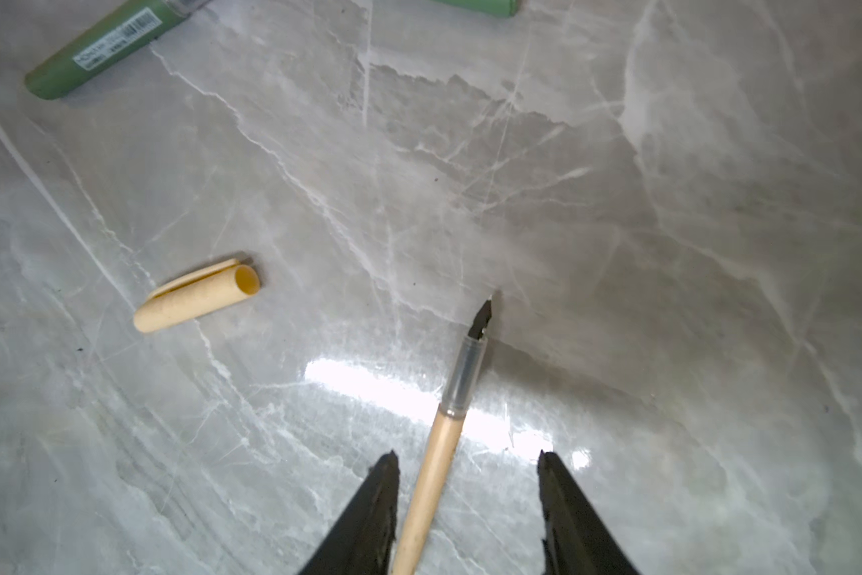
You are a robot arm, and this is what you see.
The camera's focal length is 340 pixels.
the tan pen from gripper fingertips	0.039 meters.
